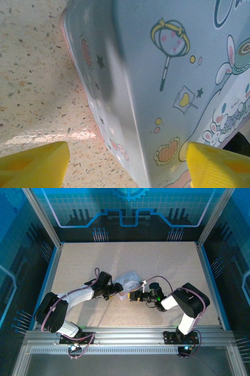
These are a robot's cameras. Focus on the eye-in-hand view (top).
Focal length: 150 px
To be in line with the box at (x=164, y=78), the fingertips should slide 1.5 centimetres right.
